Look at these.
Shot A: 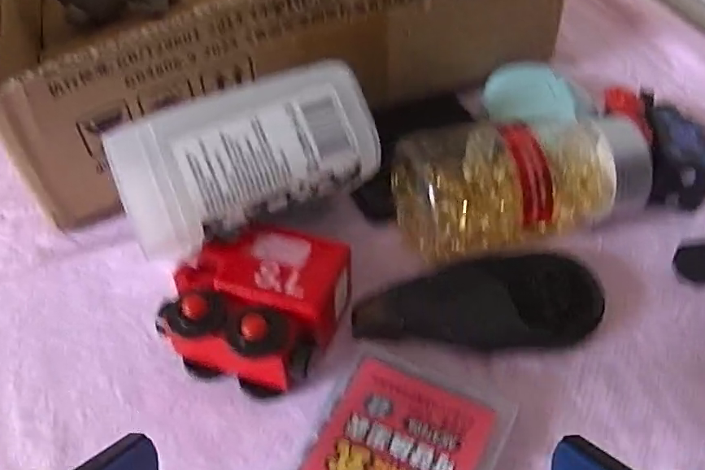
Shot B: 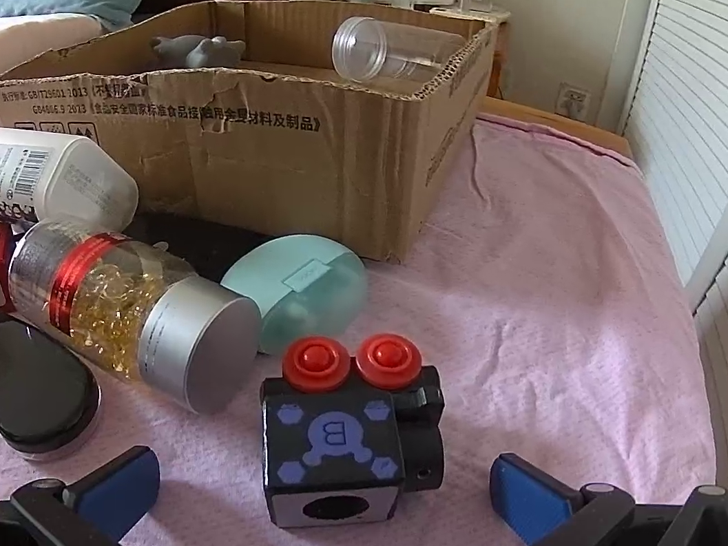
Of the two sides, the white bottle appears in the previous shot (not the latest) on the left.
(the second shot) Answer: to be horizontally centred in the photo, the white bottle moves right.
